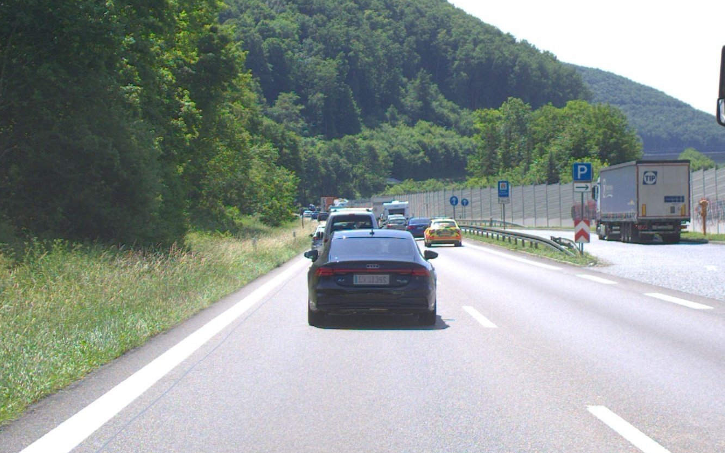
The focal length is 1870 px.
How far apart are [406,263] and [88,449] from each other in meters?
13.8

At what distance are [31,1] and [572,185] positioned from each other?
73.5 ft

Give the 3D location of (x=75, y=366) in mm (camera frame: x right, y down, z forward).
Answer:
(-2696, 1311, 17616)

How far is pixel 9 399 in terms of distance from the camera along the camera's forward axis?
14.6m

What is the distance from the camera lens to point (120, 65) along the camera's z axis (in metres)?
48.6

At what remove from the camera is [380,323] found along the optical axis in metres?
27.6

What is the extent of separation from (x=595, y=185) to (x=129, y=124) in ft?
65.7

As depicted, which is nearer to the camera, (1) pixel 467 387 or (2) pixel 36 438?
(2) pixel 36 438

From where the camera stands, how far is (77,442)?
12886 mm

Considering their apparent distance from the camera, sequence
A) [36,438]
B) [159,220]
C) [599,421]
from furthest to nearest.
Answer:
1. [159,220]
2. [599,421]
3. [36,438]

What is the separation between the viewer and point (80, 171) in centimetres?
4641

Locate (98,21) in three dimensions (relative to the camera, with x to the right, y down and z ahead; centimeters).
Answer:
(-660, -510, 4682)

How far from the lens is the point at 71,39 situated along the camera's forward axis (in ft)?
157

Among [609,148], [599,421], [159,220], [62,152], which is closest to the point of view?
[599,421]

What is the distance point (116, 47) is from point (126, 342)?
26986 mm

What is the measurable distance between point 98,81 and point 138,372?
29098 millimetres

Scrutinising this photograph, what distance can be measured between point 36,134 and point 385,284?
24034mm

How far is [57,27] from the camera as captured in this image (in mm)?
46860

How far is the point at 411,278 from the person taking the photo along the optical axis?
26115mm

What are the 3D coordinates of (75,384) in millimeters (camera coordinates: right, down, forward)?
(-2568, 1409, 16747)

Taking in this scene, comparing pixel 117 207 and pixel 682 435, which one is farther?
pixel 117 207

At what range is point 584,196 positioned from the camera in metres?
62.0

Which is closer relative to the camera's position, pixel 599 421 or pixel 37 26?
pixel 599 421
